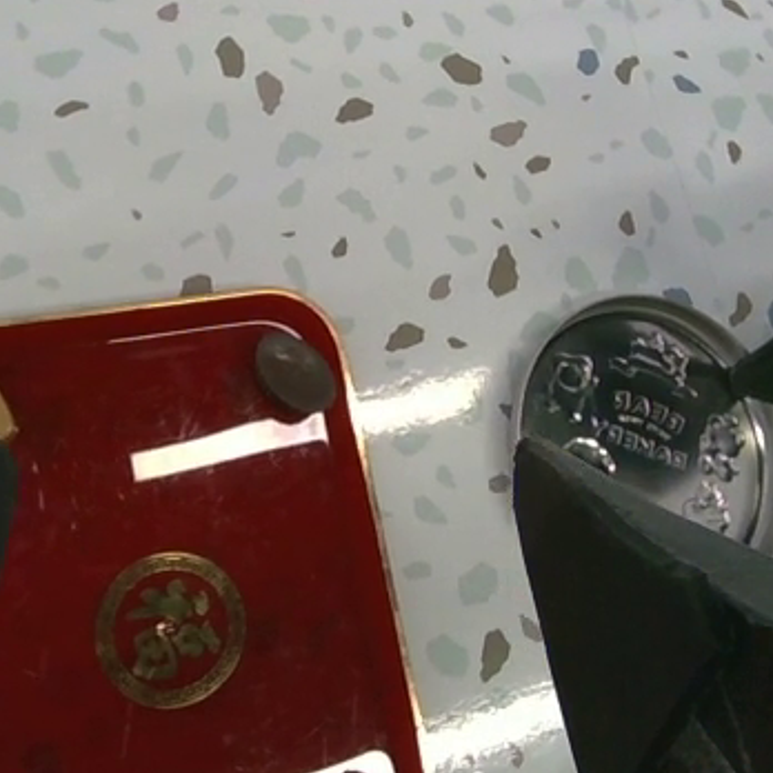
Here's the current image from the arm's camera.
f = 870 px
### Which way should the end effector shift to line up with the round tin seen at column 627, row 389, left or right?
Right.

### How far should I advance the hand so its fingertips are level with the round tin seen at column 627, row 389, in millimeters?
About 153 mm.

